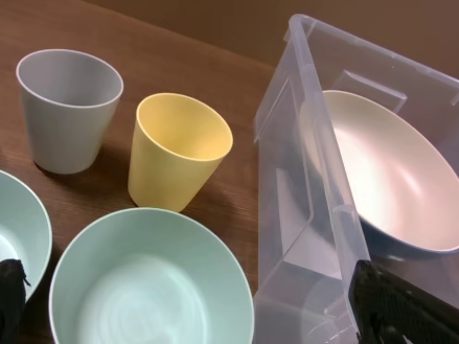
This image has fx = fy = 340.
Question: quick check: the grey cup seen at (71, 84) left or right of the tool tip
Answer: left

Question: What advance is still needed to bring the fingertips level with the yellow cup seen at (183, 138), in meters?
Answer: about 0.207 m

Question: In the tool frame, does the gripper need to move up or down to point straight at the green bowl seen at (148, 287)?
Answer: down

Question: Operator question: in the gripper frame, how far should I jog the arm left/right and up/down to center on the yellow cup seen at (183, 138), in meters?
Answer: 0.006 m left / 0.046 m down

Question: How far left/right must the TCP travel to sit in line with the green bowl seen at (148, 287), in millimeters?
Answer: 29 mm left

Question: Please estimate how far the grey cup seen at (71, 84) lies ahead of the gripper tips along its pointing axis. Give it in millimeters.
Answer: about 221 mm

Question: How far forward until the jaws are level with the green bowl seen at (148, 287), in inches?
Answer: about 4.2 in

